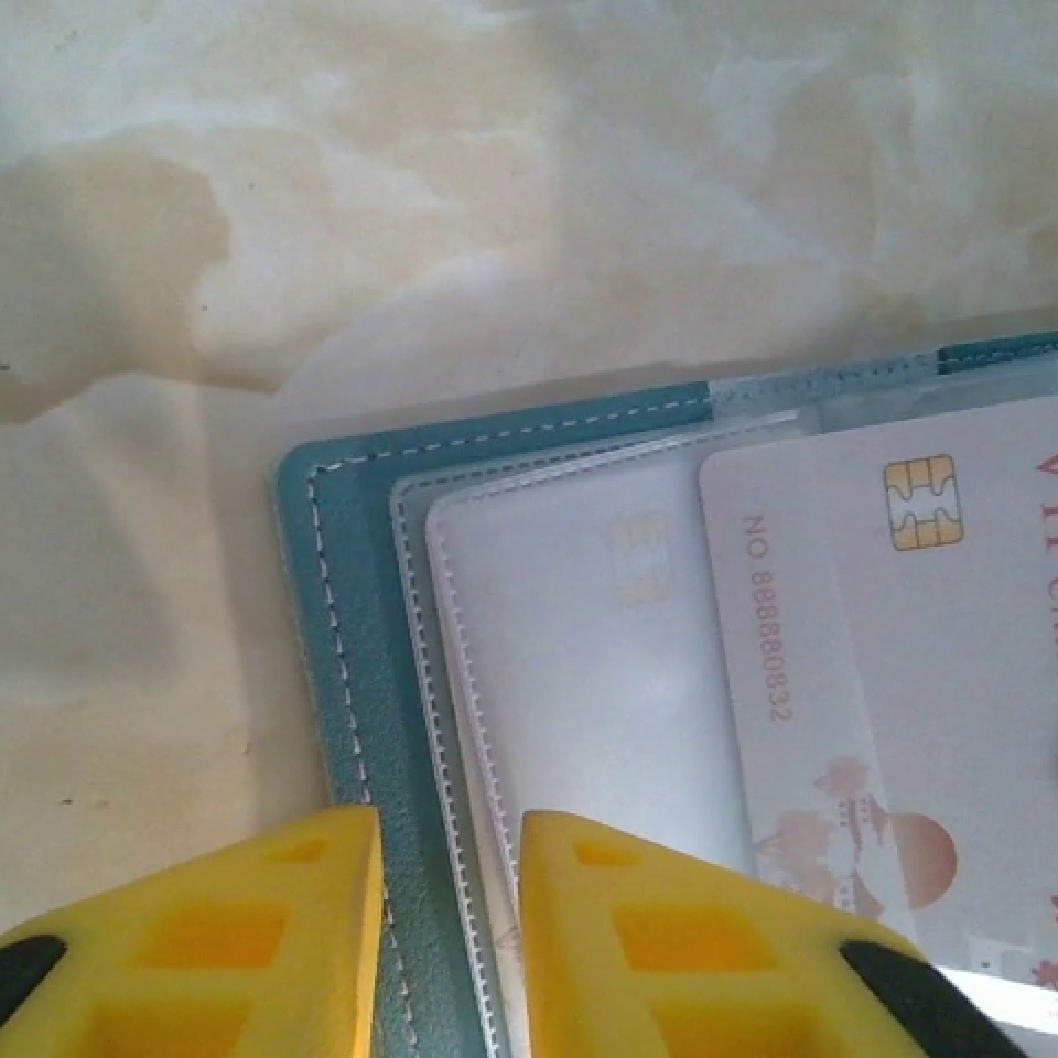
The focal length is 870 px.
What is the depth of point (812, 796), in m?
0.113
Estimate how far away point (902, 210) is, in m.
0.132
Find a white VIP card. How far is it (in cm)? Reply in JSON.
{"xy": [931, 583], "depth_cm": 11.2}
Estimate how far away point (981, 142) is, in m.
0.138
